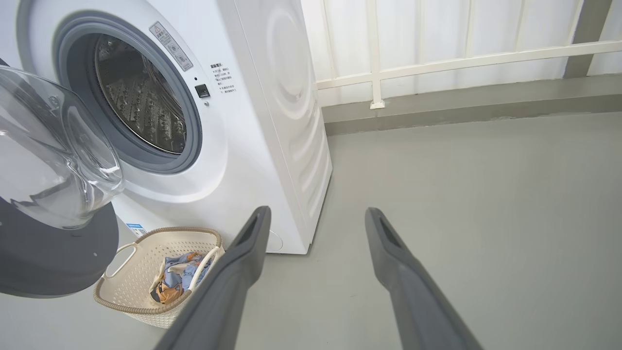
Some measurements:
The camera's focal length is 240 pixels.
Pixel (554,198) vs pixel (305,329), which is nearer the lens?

Pixel (305,329) is nearer.

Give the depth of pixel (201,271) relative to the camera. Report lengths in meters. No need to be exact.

Around 0.51 m.

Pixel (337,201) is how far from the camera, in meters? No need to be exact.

The camera is 0.81 m from pixel (337,201).

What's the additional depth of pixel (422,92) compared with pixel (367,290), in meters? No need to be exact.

Something like 0.70 m.

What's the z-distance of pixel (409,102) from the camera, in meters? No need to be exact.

It's 1.18 m away.

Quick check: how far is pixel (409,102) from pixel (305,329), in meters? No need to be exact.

approx 1.08 m

